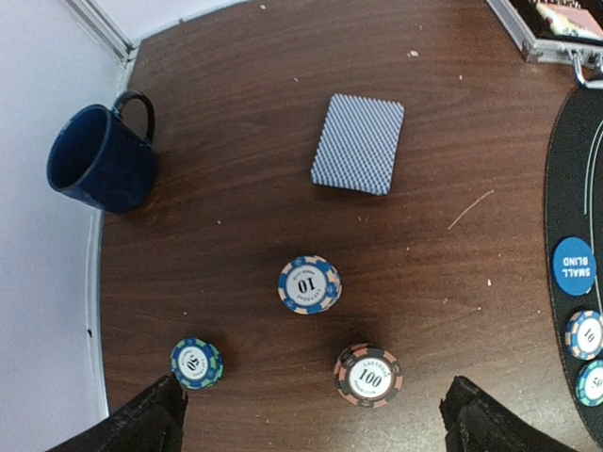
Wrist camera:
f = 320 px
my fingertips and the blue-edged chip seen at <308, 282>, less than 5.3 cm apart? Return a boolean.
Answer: false
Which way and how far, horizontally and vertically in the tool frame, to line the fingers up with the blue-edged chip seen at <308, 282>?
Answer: 0.3 cm to the left, then 3.2 cm down
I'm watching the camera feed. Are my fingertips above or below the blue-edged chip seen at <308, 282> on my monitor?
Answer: below
